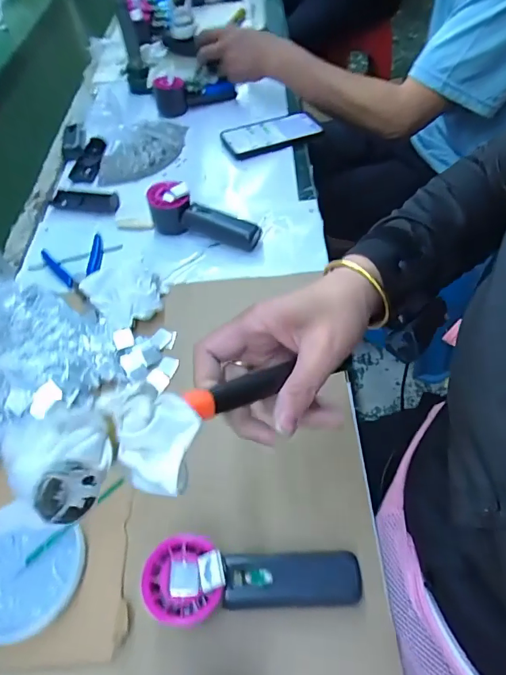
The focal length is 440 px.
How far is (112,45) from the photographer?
1.04 metres

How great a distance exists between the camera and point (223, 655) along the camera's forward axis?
321 millimetres

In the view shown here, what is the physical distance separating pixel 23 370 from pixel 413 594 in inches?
16.20

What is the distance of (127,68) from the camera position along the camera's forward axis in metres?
0.90

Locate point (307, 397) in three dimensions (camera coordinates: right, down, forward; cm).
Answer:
(3.5, 3.8, 28.3)

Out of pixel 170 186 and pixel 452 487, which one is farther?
pixel 170 186

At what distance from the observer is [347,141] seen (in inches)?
33.43

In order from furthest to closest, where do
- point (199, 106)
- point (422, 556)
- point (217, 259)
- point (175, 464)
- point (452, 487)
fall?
point (199, 106)
point (217, 259)
point (422, 556)
point (452, 487)
point (175, 464)

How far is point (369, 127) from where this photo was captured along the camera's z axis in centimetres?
80.8

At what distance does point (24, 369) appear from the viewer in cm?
44.4

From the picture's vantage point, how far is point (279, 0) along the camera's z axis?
125.9cm

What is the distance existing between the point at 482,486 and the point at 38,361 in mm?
405

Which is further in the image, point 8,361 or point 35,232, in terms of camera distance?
point 35,232

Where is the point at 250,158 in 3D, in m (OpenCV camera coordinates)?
(-0.004, -0.293, 0.726)

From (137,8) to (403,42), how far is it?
1.58 metres

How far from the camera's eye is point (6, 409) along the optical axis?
428 mm

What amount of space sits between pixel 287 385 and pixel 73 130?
0.76 metres

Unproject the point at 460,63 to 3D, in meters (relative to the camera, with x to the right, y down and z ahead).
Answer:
(0.308, -0.405, 0.655)

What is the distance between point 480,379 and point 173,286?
397 millimetres

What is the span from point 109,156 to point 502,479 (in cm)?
70.9

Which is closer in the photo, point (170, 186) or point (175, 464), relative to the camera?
point (175, 464)

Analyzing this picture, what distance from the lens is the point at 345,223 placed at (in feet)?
3.48

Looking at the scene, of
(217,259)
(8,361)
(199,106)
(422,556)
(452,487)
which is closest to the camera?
(452,487)
